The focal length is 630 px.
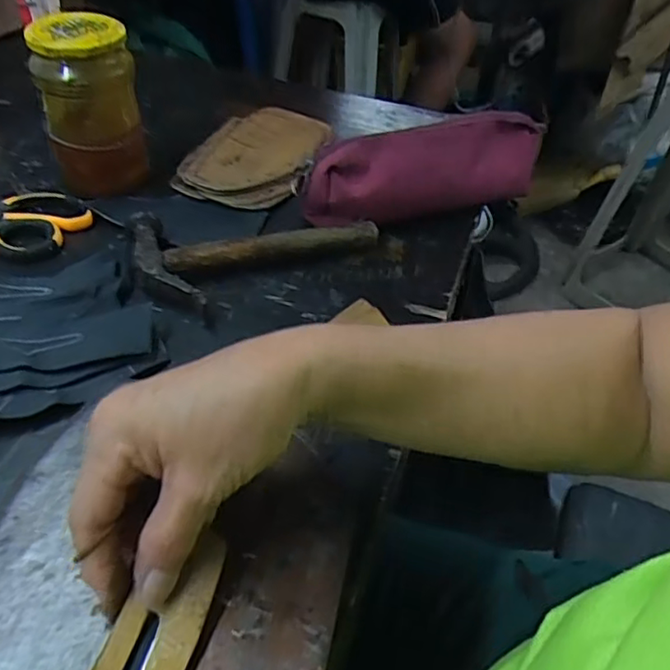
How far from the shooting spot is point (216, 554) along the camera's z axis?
0.28m

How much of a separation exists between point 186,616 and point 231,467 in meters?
0.07

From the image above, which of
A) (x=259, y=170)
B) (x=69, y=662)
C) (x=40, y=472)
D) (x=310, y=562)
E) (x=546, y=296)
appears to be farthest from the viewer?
(x=546, y=296)

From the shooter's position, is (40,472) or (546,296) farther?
(546,296)

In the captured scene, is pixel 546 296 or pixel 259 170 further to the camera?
pixel 546 296

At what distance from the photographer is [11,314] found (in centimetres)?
41.4

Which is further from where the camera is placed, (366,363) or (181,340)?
(181,340)

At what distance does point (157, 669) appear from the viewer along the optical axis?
25.6cm

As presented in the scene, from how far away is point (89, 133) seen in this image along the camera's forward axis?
518 millimetres

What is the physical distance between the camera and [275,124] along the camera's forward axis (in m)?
0.64

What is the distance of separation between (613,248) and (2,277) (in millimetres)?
1580

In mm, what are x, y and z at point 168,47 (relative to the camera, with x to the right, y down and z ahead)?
(-543, -937, 2054)

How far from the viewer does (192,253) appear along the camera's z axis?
464mm

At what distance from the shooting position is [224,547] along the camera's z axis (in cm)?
28.5

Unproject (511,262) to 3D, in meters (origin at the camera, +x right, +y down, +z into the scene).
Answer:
(0.475, -0.196, 1.699)

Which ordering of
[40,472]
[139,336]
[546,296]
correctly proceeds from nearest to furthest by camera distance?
[40,472] < [139,336] < [546,296]

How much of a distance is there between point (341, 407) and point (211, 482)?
0.07 meters

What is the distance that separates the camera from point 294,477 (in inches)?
13.31

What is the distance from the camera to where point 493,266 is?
1.67 m

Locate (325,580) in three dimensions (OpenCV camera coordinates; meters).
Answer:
(-0.004, 0.114, 0.292)

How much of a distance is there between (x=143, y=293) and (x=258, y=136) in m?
0.24

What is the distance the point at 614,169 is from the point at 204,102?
1.48 m

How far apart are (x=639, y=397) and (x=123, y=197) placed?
0.43 meters
